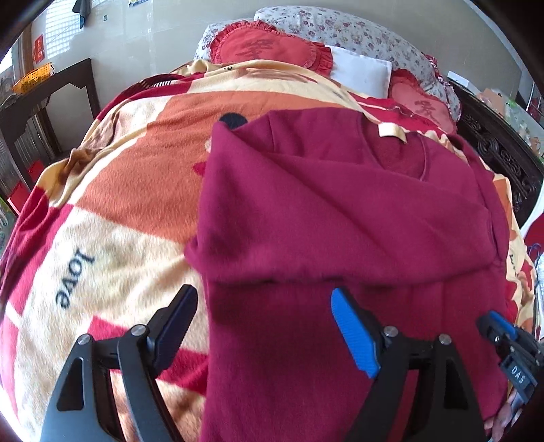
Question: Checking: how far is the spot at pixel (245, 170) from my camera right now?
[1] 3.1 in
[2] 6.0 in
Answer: 2

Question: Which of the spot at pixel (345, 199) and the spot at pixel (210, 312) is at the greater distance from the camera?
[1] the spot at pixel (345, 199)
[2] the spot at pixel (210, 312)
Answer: 1

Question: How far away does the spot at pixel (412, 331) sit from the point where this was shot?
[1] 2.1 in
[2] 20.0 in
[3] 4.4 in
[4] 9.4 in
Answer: 3

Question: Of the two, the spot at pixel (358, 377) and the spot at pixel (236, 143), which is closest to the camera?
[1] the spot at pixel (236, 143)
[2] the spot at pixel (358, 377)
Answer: 2

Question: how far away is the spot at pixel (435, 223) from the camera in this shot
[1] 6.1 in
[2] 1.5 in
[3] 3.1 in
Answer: 1

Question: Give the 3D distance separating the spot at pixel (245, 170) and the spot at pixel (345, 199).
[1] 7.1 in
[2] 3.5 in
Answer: 2

